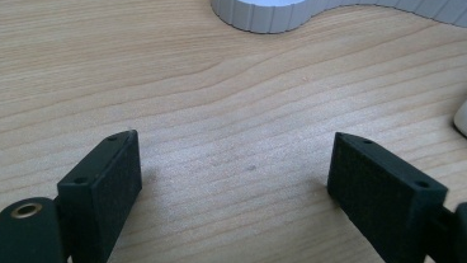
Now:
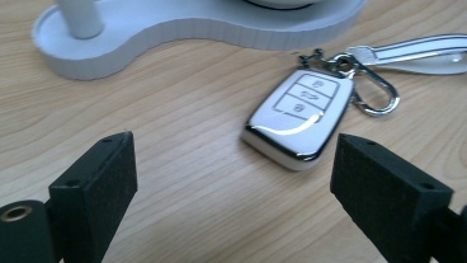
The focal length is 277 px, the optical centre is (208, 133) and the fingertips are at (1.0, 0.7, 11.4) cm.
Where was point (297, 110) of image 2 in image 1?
out of view
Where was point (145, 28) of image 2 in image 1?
out of view
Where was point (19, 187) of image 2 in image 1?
[196, 131]
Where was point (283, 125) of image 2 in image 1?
out of view
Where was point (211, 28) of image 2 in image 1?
out of view
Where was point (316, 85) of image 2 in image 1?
out of view
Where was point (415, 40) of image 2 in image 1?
out of view
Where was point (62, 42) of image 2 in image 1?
out of view
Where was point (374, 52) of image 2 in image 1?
out of view
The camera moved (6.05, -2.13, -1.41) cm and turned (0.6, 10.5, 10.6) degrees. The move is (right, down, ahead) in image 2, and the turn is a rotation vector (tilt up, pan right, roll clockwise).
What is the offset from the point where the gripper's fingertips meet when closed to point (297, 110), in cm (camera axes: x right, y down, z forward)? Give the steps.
Match in image 1: out of view, so can't triangulate
Depth by eye ≈ 14.0 cm
Right of the camera = (x - centre x) × depth / focal length = (297 - 208) × 14.0 / 277 = 4.5 cm
Down from the camera = (y - centre y) × depth / focal length = (110 - 133) × 14.0 / 277 = -1.2 cm
Offset = (right, down, depth) - fingertips = (4.5, -1.2, 14.0) - (1.0, 0.7, 11.4) = (3.5, -1.9, 2.6) cm
Between the fingers? no
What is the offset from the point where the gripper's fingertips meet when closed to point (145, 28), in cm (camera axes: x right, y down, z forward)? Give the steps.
Match in image 1: out of view, so can't triangulate
Depth by eye ≈ 16.5 cm
Right of the camera = (x - centre x) × depth / focal length = (145 - 208) × 16.5 / 277 = -3.8 cm
Down from the camera = (y - centre y) × depth / focal length = (28 - 133) × 16.5 / 277 = -6.3 cm
Offset = (right, down, depth) - fingertips = (-3.8, -6.3, 16.5) - (1.0, 0.7, 11.4) = (-4.8, -7.0, 5.1) cm
Between the fingers? no
